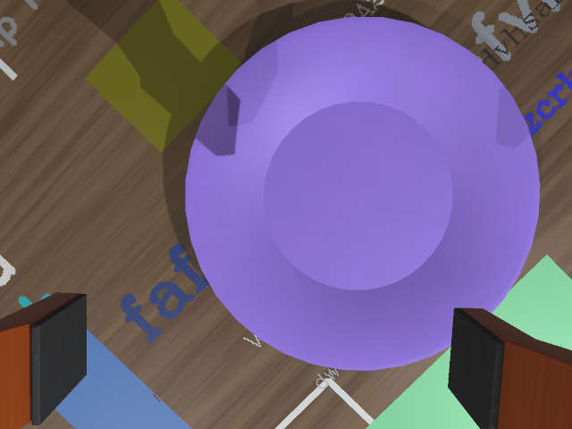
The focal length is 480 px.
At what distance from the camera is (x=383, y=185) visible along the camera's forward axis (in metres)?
0.23

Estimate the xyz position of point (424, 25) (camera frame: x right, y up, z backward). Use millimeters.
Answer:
(67, 92, -234)

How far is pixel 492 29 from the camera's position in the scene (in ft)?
0.77

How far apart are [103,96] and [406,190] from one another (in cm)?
15.7

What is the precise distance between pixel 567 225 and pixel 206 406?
0.670 ft

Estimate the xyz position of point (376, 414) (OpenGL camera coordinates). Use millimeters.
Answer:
(47, -103, -248)

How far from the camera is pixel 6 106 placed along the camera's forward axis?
0.24m

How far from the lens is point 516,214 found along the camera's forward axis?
225 millimetres

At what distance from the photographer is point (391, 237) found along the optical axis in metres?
0.24

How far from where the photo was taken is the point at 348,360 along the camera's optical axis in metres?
0.23

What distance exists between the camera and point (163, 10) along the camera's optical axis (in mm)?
235

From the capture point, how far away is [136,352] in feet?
0.81

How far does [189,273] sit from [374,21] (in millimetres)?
150

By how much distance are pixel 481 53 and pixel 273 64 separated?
102 millimetres
